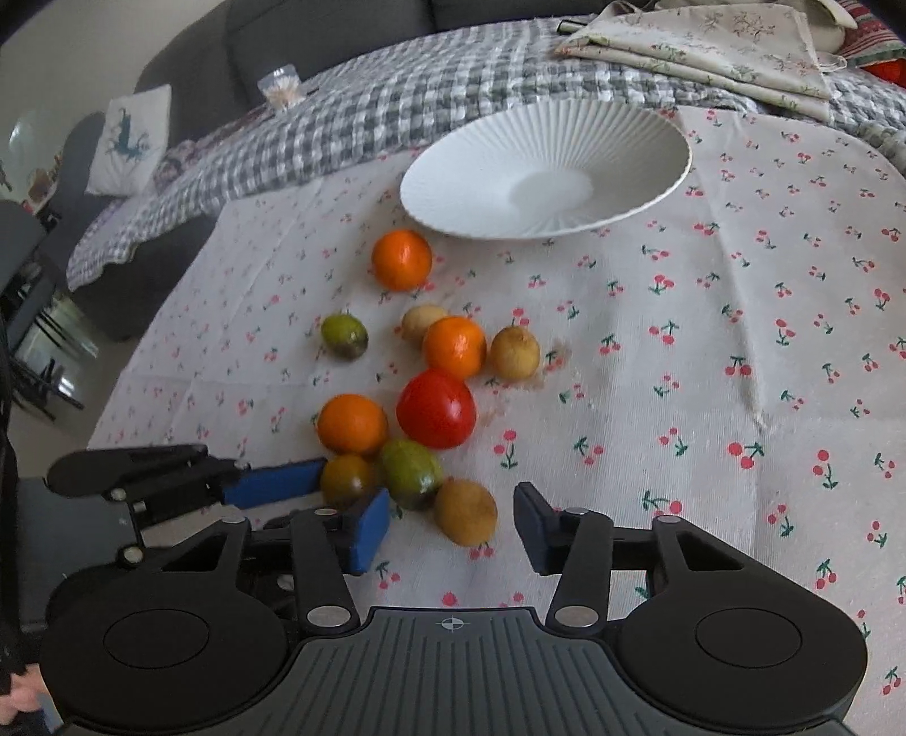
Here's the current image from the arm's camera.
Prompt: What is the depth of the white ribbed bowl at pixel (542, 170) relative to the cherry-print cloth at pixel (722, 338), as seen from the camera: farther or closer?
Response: farther

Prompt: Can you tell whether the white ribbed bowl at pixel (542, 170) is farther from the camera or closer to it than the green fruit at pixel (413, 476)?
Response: farther

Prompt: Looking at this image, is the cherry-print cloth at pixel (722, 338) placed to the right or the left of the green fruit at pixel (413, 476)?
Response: right

